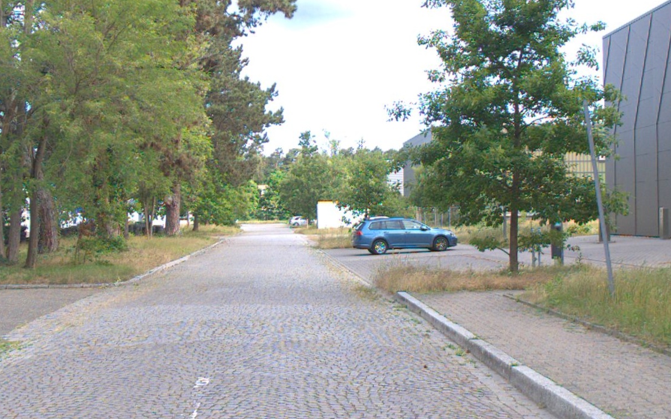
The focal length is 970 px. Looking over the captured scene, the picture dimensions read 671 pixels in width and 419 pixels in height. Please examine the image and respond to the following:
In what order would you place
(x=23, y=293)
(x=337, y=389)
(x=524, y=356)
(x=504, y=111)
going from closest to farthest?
(x=337, y=389) < (x=524, y=356) < (x=504, y=111) < (x=23, y=293)

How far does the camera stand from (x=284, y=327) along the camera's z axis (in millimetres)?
13776

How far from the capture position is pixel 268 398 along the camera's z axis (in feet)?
27.3

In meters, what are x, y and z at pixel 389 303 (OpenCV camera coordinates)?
(1.00, 1.67, 18.09)

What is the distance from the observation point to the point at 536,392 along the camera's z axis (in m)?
9.02

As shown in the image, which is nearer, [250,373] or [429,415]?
[429,415]

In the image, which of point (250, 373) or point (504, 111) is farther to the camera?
point (504, 111)

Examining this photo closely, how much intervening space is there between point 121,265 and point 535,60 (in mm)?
15144

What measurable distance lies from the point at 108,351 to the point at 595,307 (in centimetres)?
646

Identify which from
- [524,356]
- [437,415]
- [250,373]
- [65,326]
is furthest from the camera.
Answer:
[65,326]

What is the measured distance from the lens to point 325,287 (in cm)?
2210

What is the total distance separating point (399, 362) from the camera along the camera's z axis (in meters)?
10.7

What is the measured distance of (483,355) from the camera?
11.3m

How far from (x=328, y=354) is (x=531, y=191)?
33.4ft

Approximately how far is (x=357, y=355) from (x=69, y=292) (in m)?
12.2

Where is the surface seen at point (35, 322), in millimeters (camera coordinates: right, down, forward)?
(-4943, 1773, 15753)

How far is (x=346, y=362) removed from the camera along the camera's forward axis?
34.8ft

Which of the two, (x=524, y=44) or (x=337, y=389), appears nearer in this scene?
(x=337, y=389)

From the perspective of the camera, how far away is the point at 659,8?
4412 cm

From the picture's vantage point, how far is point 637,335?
36.4 feet

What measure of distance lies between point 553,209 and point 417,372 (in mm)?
11073

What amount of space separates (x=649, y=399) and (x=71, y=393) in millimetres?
4995

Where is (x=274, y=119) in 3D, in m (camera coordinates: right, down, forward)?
(-4.04, -5.69, 64.42)
